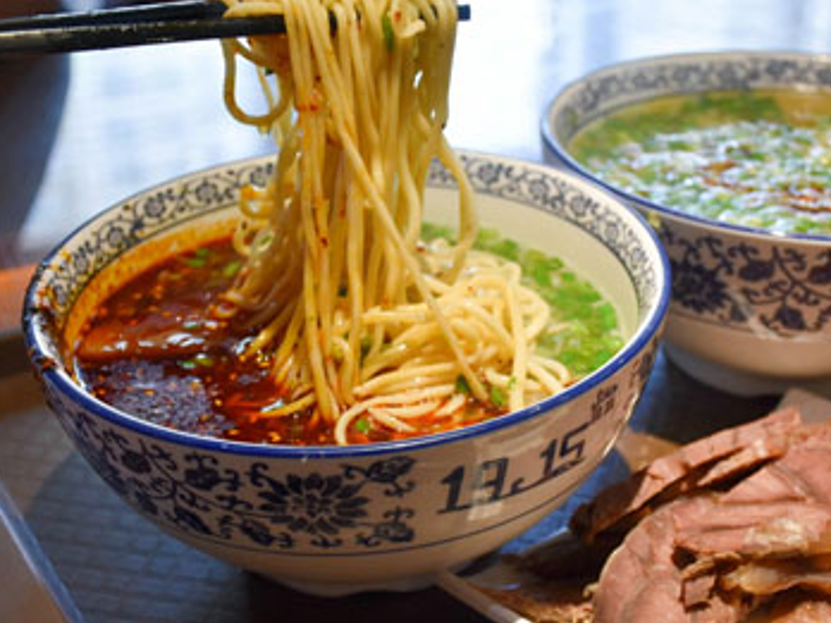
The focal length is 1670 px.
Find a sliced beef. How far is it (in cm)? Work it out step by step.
Pixel: (672, 473)
Edges: (571, 528), (793, 409)
Span in pixels = √((793 − 571)² + (528 − 409)²) = 252 px
True span ≈ 8.6 cm
Distance = focal length × true span ÷ span in pixels = 1670 × 8.6 ÷ 252 = 57.0 cm
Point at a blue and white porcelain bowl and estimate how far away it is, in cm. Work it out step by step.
Pixel: (359, 483)
Edges: (63, 421), (650, 368)
Span in pixels = √((650 − 63)² + (421 − 368)²) = 589 px
True span ≈ 18.4 cm
Distance = focal length × true span ÷ span in pixels = 1670 × 18.4 ÷ 589 = 52.2 cm
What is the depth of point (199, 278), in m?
0.642
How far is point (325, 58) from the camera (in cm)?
56.1
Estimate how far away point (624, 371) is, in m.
0.528
